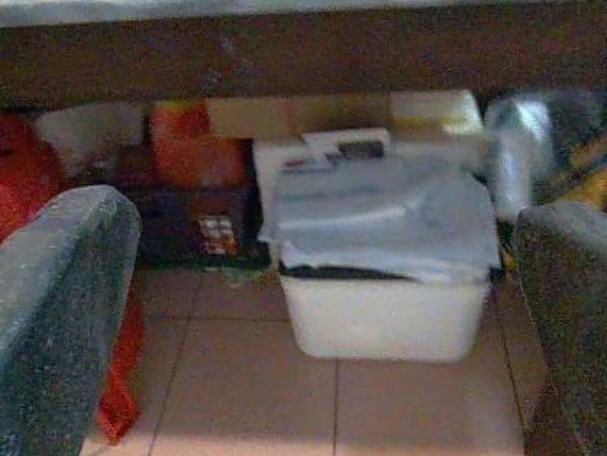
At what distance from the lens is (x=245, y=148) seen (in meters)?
1.09

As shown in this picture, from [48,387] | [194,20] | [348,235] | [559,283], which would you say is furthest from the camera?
[348,235]

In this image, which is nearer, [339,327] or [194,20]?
[194,20]

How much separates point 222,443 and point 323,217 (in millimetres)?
383

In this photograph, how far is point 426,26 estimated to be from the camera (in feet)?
1.31

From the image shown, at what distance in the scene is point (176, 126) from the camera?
104.6cm

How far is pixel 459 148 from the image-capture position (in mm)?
958

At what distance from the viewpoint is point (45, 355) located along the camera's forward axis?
6.7 cm

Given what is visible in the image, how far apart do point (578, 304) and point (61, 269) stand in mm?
70

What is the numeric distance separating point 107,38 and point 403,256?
0.53 metres

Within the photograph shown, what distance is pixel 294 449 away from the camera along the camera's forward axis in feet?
2.98

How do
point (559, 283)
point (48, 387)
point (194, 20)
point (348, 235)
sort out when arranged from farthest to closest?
1. point (348, 235)
2. point (194, 20)
3. point (559, 283)
4. point (48, 387)

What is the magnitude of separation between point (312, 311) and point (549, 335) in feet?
2.76

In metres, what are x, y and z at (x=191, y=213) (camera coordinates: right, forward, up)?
(-0.215, 1.128, 0.029)

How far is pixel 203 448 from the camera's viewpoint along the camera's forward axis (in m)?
0.92

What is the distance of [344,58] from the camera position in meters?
0.42

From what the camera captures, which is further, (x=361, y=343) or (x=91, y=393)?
(x=361, y=343)

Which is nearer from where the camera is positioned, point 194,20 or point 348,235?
point 194,20

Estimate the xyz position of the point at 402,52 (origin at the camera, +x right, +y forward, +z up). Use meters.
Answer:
(0.070, 0.414, 0.125)

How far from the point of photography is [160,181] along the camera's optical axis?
110.8 centimetres

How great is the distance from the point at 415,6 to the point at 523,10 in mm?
72

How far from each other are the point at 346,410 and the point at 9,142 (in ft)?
2.07

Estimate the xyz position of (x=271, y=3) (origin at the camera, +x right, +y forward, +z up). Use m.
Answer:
(-0.020, 0.365, 0.143)
